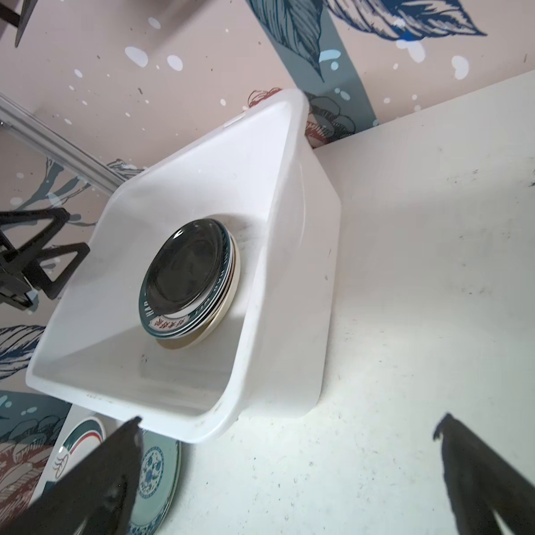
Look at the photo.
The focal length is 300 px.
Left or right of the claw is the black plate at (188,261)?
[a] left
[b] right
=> [a]
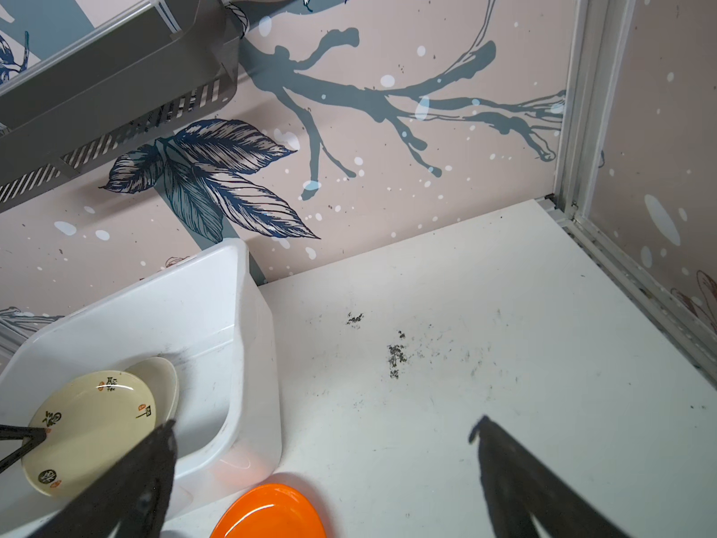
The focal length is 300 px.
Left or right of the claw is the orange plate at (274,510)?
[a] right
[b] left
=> [b]
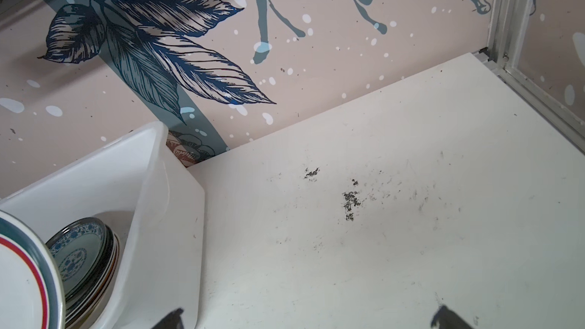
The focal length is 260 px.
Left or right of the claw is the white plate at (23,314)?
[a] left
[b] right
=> [a]
